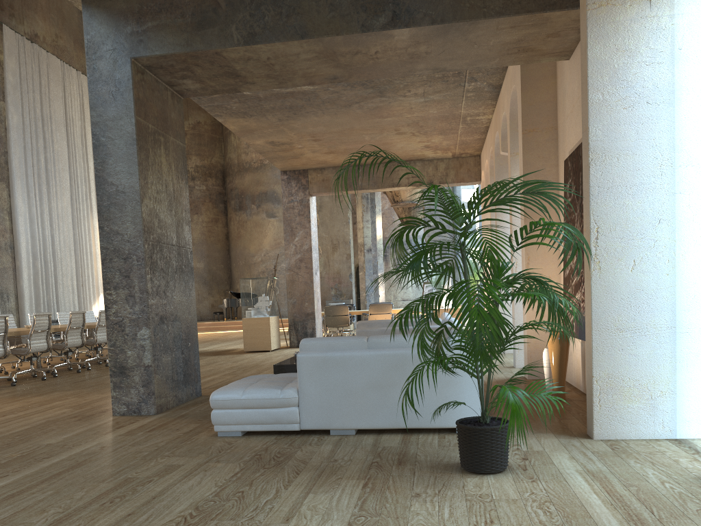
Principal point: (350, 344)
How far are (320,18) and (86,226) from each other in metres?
16.4

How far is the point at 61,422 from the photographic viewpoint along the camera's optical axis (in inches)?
217

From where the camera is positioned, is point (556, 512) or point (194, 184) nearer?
point (556, 512)

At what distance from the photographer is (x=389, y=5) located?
5.08 metres

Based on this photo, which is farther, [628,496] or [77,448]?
[77,448]

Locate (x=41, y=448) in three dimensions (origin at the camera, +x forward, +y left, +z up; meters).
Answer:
(4.49, 2.30, -0.77)

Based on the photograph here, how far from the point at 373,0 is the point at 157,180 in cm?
258

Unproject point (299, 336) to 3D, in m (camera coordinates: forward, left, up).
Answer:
(13.30, 1.13, 0.17)

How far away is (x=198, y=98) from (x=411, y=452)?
6503mm

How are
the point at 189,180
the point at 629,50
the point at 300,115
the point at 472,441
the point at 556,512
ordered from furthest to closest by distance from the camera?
the point at 189,180 > the point at 300,115 > the point at 629,50 > the point at 472,441 > the point at 556,512

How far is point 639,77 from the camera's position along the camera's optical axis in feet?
12.4

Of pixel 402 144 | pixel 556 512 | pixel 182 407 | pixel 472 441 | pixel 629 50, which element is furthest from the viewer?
pixel 402 144

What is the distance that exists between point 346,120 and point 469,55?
4.15 metres

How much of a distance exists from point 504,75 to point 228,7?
413 cm

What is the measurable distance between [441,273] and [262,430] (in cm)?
186

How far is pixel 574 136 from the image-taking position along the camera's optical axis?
587 cm

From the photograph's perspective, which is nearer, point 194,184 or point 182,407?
point 182,407

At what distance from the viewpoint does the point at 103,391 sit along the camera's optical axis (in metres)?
7.52

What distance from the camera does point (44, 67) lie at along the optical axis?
1753 centimetres

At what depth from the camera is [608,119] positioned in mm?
3819

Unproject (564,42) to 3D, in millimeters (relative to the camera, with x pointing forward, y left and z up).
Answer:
(5525, -1964, 2768)

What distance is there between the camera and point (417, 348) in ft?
11.4

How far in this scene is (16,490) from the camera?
343 centimetres
